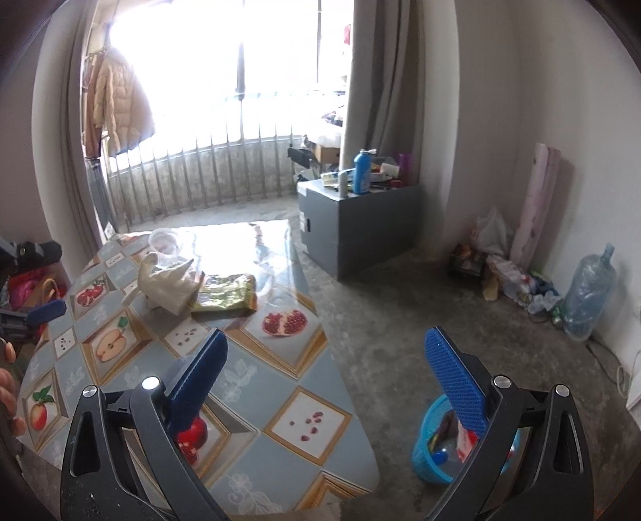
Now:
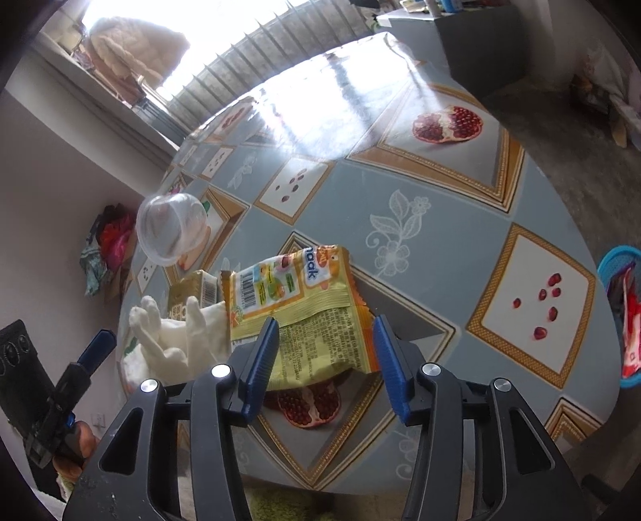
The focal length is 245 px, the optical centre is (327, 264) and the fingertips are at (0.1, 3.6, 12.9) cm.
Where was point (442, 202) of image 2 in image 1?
[263, 370]
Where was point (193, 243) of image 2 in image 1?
[111, 344]
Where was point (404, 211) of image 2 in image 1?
[242, 371]
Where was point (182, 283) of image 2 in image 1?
[99, 374]
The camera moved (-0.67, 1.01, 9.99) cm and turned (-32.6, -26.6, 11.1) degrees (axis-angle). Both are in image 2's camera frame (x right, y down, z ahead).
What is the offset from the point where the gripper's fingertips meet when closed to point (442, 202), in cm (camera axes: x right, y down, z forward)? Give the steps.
Match in image 1: (263, 370)
Lens distortion: too large to triangulate
Estimated depth: about 14.5 cm
Right of the camera: about 7.6 cm
Down from the camera: about -4.1 cm
Offset = (right, down, depth) - fingertips = (7.6, -4.1, 14.5) - (0.1, 3.6, 12.9) = (7.5, -7.7, 1.6) cm
Would the fingertips close on that exact spot? no
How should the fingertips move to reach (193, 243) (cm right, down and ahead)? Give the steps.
Match in image 1: (111, 344)
Lens distortion: too large to triangulate
Estimated depth: about 24.0 cm
Right of the camera: about -14.7 cm
Down from the camera: about -2.3 cm
Offset = (right, down, depth) - fingertips = (-14.7, -2.3, 24.0) - (0.1, 3.6, 12.9) = (-14.8, -5.9, 11.1) cm
Would the fingertips close on that exact spot? no
